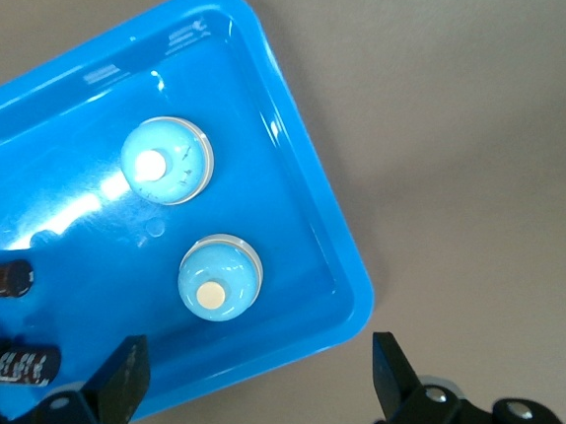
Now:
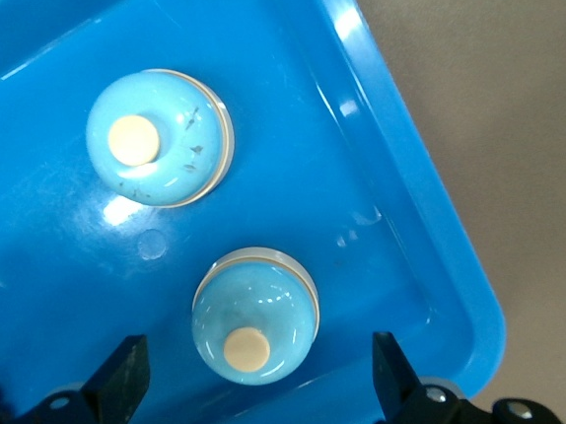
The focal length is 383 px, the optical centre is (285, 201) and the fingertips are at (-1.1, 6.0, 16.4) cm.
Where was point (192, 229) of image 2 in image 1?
[183, 219]
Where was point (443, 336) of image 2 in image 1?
[339, 301]
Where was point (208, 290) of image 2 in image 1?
[189, 259]
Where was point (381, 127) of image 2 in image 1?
[297, 157]
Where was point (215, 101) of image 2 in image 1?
[199, 134]
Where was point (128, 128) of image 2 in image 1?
[148, 157]
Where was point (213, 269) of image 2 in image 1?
[195, 246]
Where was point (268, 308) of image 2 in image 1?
[226, 272]
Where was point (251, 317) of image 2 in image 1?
[215, 276]
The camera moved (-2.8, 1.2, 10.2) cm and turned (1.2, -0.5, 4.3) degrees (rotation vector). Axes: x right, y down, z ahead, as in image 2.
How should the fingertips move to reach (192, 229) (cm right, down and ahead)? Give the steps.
Match in image 1: (183, 219)
Lens distortion: small
With the camera's turn undone = (183, 219) rotated by (-1.2, 0.5, -4.3) degrees = (188, 234)
Shift in y = 234 - 229 = 5 px, too small to triangulate
Estimated depth ≈ 19.7 cm
Right of the camera = (x - centre x) * depth / focal length = (192 - 285) * 19.7 / 383 = -4.8 cm
Down from the camera = (y - centre y) * depth / focal length = (229 - 201) * 19.7 / 383 = 1.4 cm
Offset = (right, down, depth) - fingertips = (-4.8, 1.4, 19.7) - (-1.1, 6.0, 16.4) = (-3.7, -4.6, 3.3) cm
Between the fingers? no
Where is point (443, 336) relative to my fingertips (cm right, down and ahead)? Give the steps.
Match in image 1: (339, 301)
Lens distortion: small
With the camera's turn undone = (339, 301) rotated by (-1.2, 0.5, -4.3) degrees = (350, 305)
Shift in x = 350 - 443 = -93 px
Pixels from centre = 350 - 285 = 65 px
Depth = (focal length * move right - pixels from centre * move ahead) / shift = (383 * (-2.8) - 65 * 10.2) / (-93) = (-1072.4 - 663) / (-93) = -1735.4 / (-93) = 18.7 cm
Right of the camera = (x - centre x) * depth / focal length = (443 - 285) * 18.7 / 383 = 7.7 cm
Down from the camera = (y - centre y) * depth / focal length = (336 - 201) * 18.7 / 383 = 6.6 cm
Offset = (right, down, depth) - fingertips = (7.7, 6.6, 18.7) - (-1.1, 6.0, 16.4) = (8.8, 0.6, 2.3) cm
Between the fingers? no
